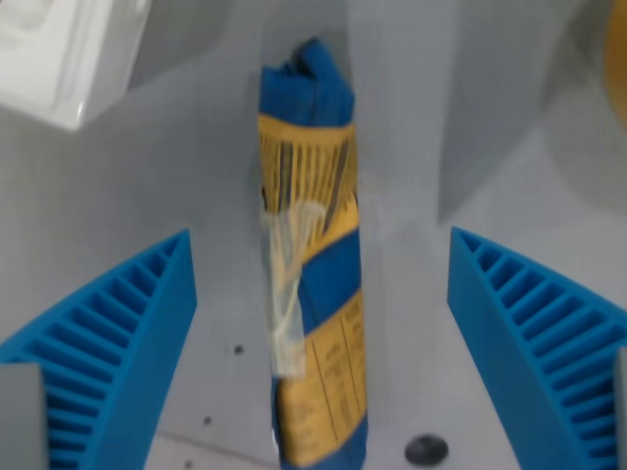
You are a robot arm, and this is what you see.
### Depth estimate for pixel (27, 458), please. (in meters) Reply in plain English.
The camera is separated from pixel (27, 458) by 0.086m.

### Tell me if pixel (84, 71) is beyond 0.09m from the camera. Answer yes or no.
Yes

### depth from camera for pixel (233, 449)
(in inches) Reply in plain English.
From the lens, pixel (233, 449) is about 10.3in away.

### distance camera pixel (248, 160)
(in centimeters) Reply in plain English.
Pixel (248, 160) sits 20.9cm from the camera.

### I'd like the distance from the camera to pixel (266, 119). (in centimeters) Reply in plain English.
Seen from the camera, pixel (266, 119) lies at a depth of 17.9cm.

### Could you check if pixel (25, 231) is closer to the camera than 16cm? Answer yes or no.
No

